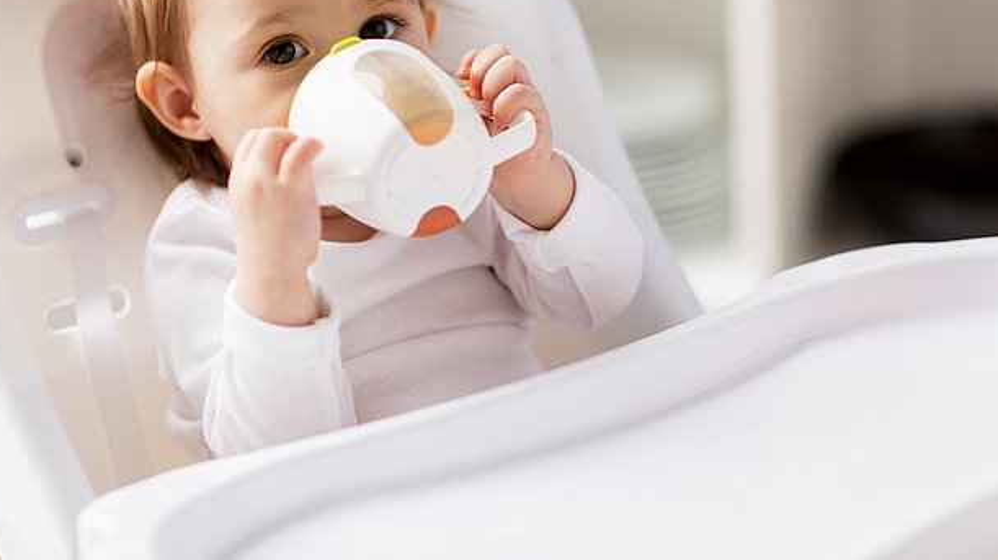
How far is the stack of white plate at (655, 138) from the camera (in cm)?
296.9
